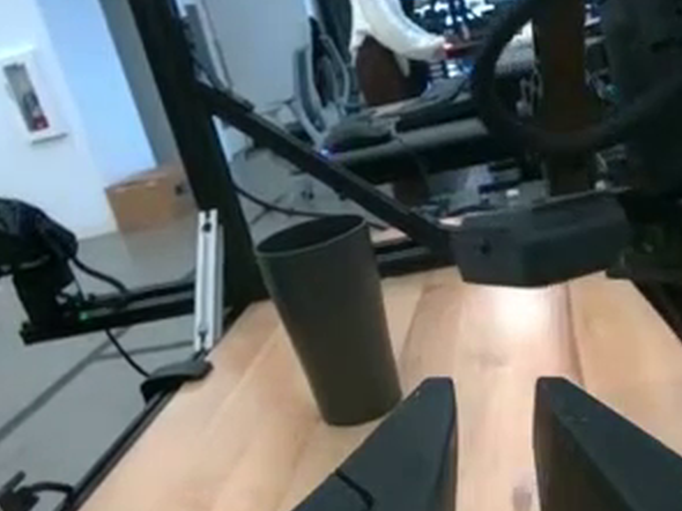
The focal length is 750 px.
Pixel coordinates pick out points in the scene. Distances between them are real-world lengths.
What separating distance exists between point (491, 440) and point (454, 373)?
0.09m

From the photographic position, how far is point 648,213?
0.738ft

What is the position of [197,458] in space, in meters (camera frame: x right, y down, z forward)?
(-0.092, 0.133, 0.502)

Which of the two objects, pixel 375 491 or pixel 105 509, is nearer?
pixel 375 491

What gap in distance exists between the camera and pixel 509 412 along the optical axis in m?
0.44

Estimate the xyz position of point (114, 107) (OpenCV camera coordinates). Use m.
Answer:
(-1.590, -1.051, 5.626)

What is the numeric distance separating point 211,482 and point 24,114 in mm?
5354

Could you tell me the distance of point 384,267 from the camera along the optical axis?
0.76 metres

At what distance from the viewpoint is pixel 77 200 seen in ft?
18.05

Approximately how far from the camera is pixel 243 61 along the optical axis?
17.534ft

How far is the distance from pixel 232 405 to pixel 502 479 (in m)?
0.24

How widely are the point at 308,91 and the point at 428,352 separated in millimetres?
4067

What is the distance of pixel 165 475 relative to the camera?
49.1 centimetres

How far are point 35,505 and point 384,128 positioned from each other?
85.1cm

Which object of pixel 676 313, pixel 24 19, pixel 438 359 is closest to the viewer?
pixel 676 313

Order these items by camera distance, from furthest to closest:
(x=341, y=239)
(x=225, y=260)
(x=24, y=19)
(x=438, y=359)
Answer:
(x=24, y=19), (x=225, y=260), (x=438, y=359), (x=341, y=239)

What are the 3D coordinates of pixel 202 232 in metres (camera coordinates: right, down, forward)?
(-0.135, -0.022, 0.772)

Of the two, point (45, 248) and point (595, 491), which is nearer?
point (595, 491)

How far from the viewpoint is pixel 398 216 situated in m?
0.73

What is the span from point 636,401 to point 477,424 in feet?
0.31

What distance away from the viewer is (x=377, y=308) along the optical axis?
1.600 feet

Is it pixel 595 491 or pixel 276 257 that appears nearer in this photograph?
pixel 595 491

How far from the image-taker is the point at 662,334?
48.2 centimetres
